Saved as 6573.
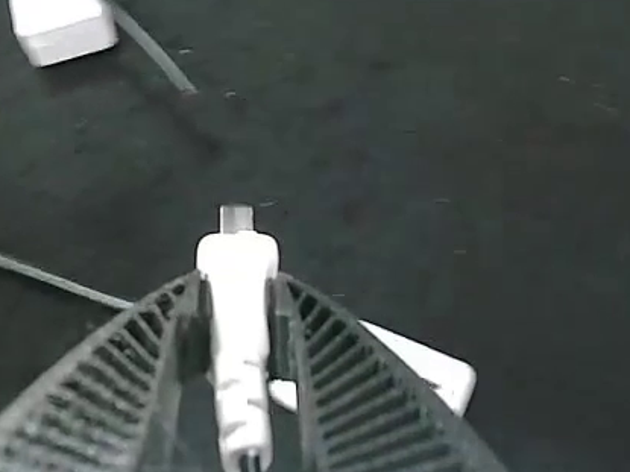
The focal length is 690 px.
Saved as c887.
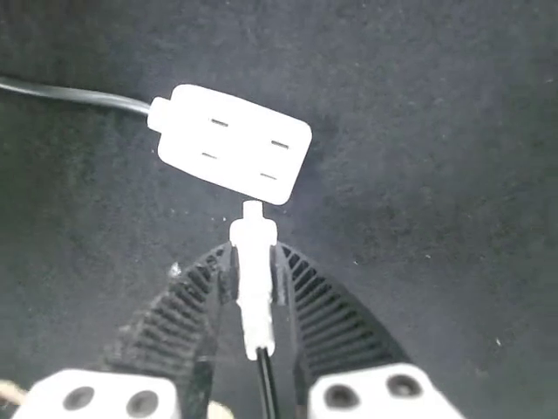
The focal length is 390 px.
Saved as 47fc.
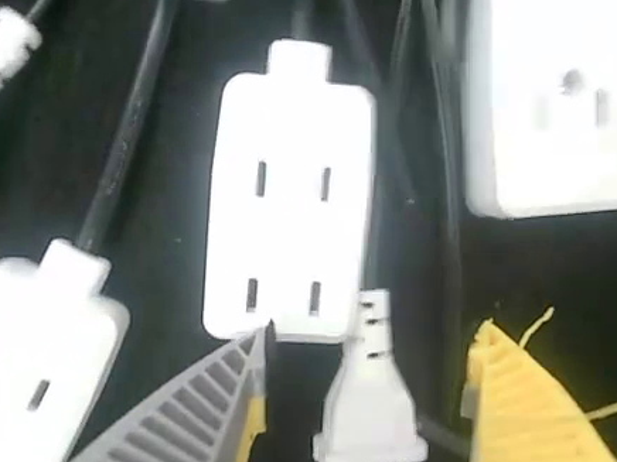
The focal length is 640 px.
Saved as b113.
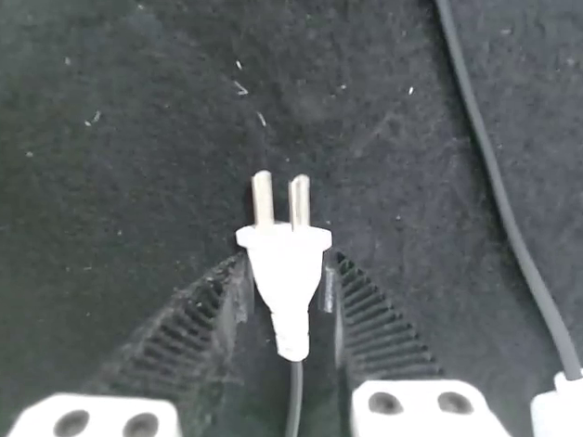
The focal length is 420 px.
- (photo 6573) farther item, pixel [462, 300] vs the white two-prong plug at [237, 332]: Pixel [462, 300].
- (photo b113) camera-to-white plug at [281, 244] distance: 11 centimeters.
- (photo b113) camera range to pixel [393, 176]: 12 centimeters.
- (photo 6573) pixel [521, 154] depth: 23 centimeters.
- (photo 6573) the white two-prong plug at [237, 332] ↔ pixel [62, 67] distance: 16 centimeters.
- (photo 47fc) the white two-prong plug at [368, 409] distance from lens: 13 centimeters.
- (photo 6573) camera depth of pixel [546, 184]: 23 centimeters.
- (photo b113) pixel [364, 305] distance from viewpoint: 10 centimeters.
